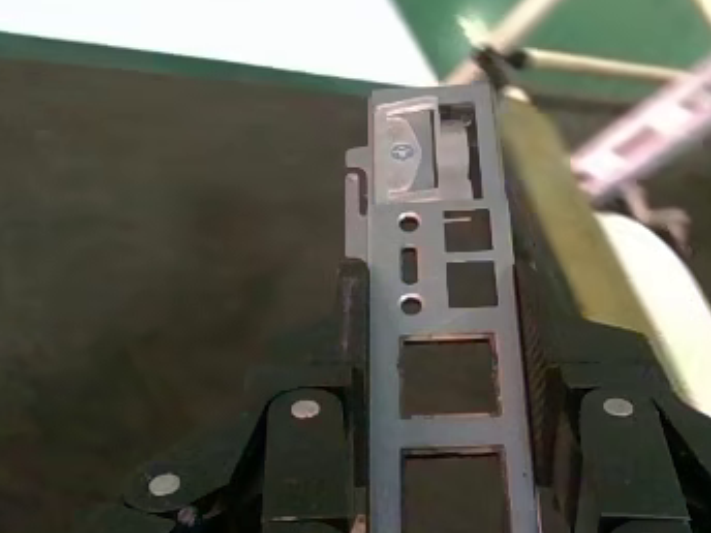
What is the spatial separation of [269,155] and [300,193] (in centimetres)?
1.7

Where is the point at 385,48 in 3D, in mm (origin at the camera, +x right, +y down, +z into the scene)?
(23, -158, 659)

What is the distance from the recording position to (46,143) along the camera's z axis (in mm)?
273

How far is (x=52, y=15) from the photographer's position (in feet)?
1.590

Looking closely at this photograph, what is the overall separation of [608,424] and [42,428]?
15.9 centimetres

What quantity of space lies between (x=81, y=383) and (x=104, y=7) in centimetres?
33.0

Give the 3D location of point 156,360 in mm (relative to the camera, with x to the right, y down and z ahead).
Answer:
(-56, 27, 257)

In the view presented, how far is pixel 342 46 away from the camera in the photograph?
627 mm

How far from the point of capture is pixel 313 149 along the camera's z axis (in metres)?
0.339

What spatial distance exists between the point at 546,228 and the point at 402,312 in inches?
8.81

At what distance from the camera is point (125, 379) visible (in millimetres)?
249

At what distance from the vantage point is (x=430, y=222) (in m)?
0.176

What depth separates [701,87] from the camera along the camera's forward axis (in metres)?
0.487

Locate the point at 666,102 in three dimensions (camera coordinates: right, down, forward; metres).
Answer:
(0.176, -0.093, 0.504)

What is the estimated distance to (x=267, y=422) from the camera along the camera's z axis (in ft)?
0.394

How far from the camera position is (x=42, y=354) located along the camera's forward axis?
23.8 cm

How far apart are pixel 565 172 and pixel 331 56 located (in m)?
0.263
